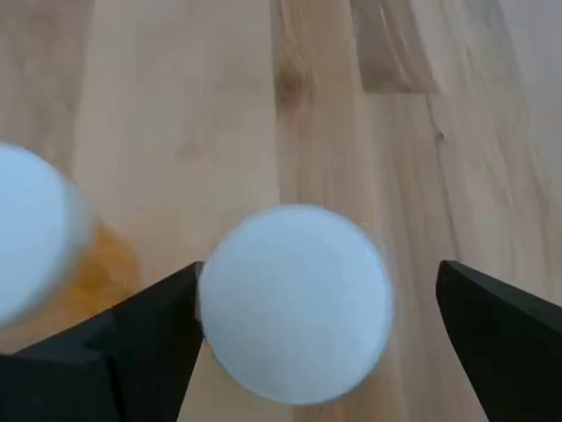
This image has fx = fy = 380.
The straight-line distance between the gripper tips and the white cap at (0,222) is 82 millimeters.
